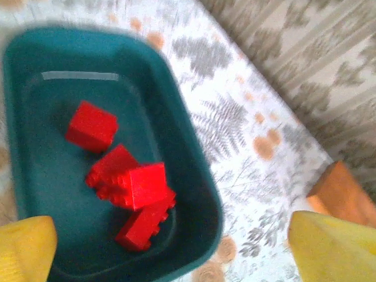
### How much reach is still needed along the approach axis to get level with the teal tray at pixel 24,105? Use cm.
17.6 cm in the pointing direction.

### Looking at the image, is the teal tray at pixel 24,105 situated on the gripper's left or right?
left

